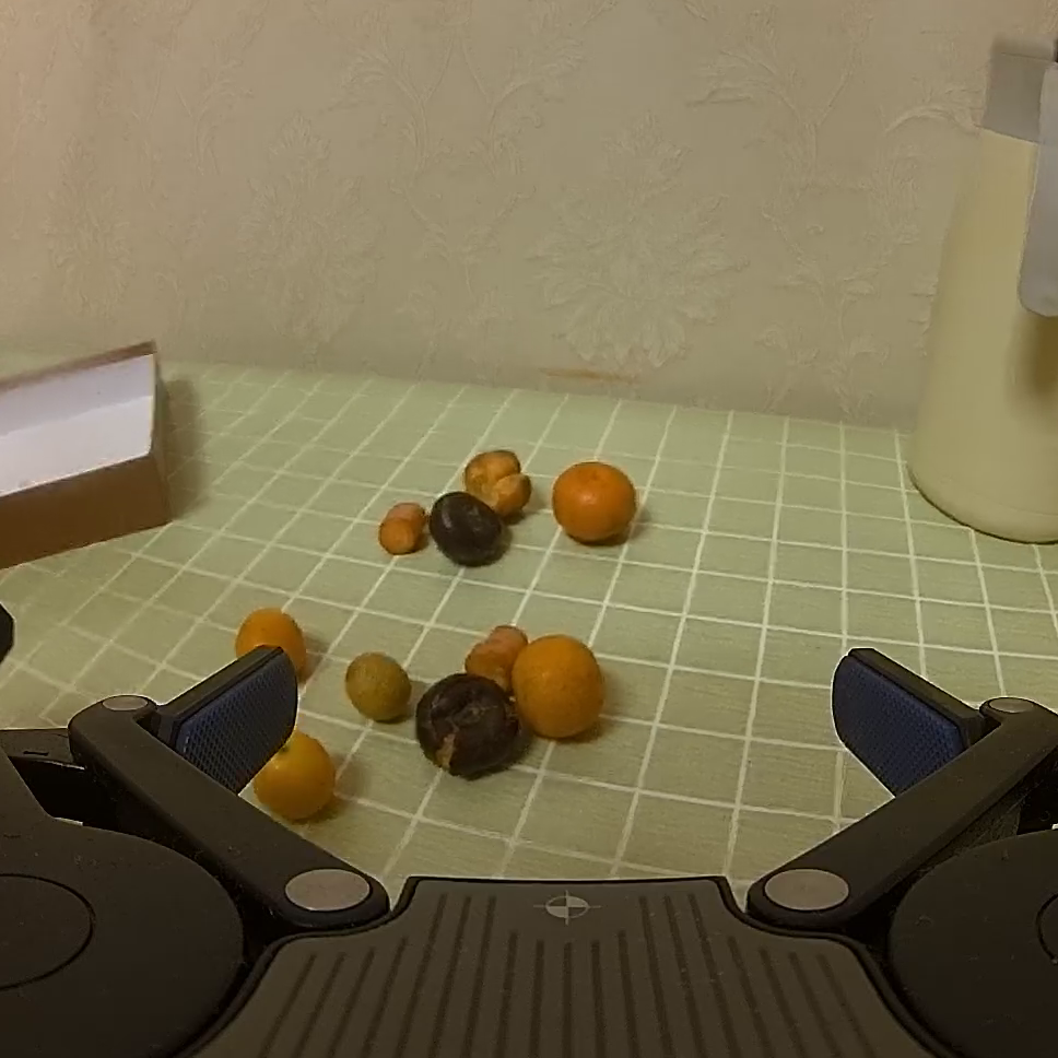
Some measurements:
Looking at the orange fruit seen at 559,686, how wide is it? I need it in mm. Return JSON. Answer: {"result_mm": 35}
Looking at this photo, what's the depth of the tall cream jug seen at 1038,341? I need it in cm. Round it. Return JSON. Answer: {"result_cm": 36}
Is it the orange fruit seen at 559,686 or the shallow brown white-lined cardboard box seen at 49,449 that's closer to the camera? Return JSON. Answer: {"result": "orange fruit"}
